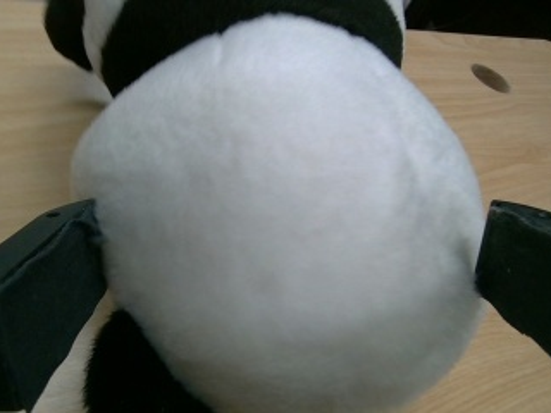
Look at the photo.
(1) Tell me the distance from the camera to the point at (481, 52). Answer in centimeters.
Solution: 45.8 cm
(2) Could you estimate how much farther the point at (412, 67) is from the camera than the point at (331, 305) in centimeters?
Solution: 29.6 cm
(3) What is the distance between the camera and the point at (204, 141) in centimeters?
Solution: 7.8 cm
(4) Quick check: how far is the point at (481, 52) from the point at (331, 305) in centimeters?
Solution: 49.0 cm
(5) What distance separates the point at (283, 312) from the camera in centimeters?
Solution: 7.6 cm
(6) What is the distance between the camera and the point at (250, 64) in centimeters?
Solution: 8.0 cm
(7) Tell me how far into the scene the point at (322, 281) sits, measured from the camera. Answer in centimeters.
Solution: 7.7 cm
